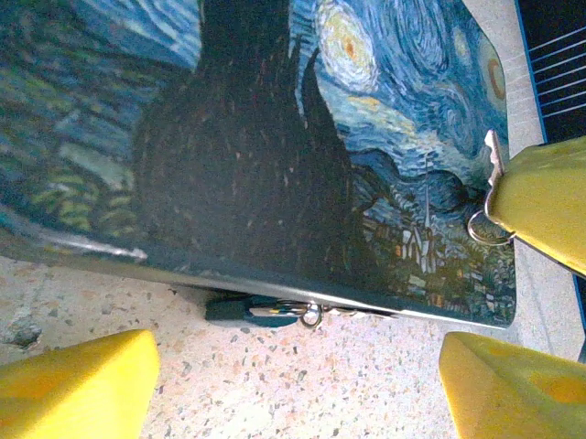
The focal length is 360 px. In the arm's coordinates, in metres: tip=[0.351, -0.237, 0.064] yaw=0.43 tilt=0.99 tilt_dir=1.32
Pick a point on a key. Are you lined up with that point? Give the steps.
Key: at (494, 157)
Going straight down, the gripper lands at: (201, 335)
Error right in the image: about 0.046 m
Error up in the image: about 0.055 m
Image right, in the arm's axes = (cos(yaw), sin(yaw)) = (cos(0.43), sin(0.43)) = (0.909, 0.417)
Image up, in the arm's axes = (-sin(yaw), cos(yaw)) = (-0.417, 0.909)
Move = error right * image right + error up * image up = 0.046 * (0.909, 0.417) + 0.055 * (-0.417, 0.909) = (0.019, 0.069) m
New position = tip + move = (0.351, -0.237) + (0.019, 0.069) = (0.370, -0.168) m
Length of the move = sqrt(0.019^2 + 0.069^2) = 0.072 m
Lined up (within 0.02 m)? 0.072 >= 0.02, so no
